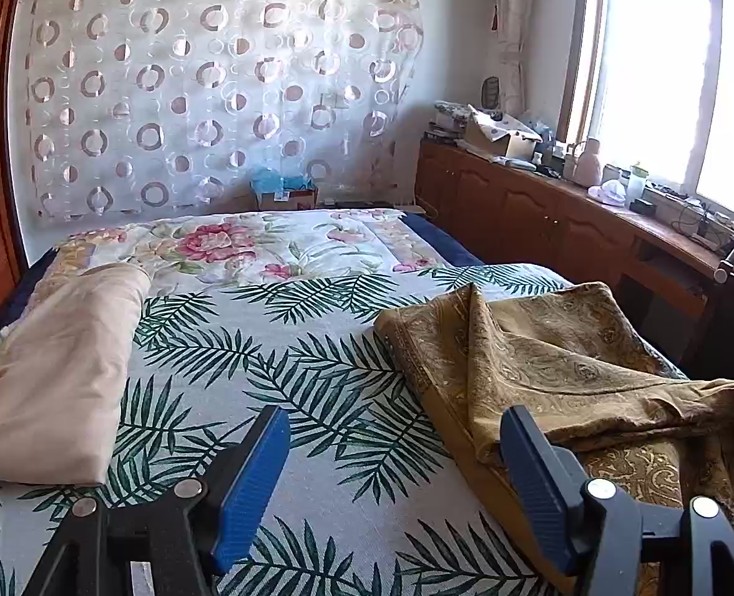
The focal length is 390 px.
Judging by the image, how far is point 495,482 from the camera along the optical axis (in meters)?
0.208

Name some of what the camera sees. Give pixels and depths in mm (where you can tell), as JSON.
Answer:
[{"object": "folded pink garment", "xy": [55, 373]}, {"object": "bed", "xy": [342, 553], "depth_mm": 176}]

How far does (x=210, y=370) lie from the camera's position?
29.1cm

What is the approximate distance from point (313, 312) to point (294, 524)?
22.2cm

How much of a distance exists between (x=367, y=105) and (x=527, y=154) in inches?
35.89

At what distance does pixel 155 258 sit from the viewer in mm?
1015

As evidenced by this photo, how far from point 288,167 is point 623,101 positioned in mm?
1806

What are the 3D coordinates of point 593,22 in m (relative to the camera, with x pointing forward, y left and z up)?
(1.374, -1.145, 1.488)

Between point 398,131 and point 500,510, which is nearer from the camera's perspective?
point 500,510

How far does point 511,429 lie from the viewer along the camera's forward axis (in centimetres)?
9.7

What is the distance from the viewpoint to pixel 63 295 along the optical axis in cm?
28.7

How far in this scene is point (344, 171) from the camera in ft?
6.977

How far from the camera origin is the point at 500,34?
6.039 feet

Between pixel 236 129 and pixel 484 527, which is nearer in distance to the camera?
pixel 484 527

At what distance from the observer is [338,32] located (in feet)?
5.592

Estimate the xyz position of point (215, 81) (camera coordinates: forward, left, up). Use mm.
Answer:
(1615, 773, 1088)

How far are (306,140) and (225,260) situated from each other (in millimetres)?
1186

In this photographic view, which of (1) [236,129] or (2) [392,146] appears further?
(2) [392,146]
